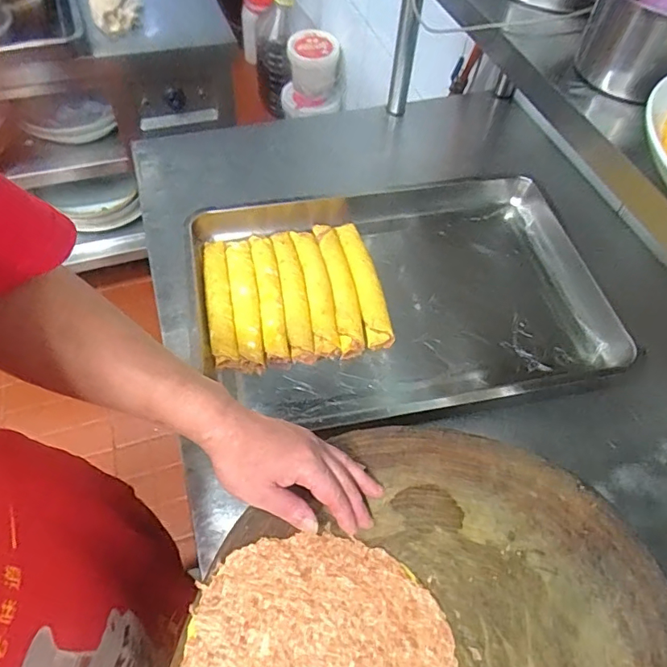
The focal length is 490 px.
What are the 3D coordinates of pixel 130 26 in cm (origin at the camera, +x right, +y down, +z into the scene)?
(-49.0, -74.3, 119.3)

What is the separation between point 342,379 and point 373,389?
44 millimetres

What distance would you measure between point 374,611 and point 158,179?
0.793m

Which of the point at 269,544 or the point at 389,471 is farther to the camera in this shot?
the point at 389,471

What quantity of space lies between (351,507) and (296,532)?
58 mm

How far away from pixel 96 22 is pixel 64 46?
206 millimetres

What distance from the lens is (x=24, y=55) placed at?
3.532ft

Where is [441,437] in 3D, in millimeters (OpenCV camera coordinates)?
(114, 110, 522)

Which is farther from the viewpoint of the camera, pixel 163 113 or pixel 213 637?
pixel 163 113

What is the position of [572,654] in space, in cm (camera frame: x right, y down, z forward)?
(20.3, 27.3, 42.0)

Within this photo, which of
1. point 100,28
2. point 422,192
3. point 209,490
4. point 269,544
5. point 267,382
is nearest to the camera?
point 269,544

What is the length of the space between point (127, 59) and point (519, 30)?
36.46 inches

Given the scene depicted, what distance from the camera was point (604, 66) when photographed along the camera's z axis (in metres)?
0.608

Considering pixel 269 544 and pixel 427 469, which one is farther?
pixel 427 469

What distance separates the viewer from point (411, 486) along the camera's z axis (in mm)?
488

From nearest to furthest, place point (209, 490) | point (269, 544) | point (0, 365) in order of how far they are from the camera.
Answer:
point (0, 365) → point (269, 544) → point (209, 490)

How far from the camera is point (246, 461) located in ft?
1.330

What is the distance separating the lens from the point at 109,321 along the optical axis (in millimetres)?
410

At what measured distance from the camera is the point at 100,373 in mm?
395

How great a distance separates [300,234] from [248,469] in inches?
18.41

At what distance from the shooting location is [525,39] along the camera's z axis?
0.765 metres

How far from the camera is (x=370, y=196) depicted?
2.716ft

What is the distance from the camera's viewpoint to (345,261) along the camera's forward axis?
0.753 meters
